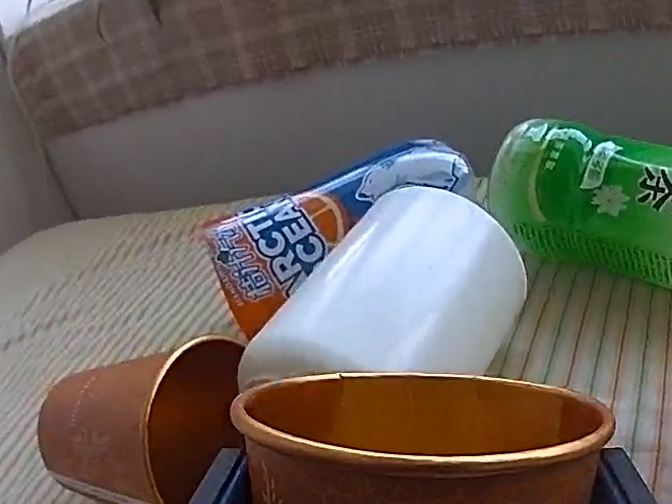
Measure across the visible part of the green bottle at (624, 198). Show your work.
Physical span ~ 5.8 cm
Edge pixels: (601, 268), (643, 141)
Apparent span = sqrt((643 - 601)**2 + (268 - 141)**2) = 134 px
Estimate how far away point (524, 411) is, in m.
0.130
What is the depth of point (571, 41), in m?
0.418
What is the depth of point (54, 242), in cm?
49.3
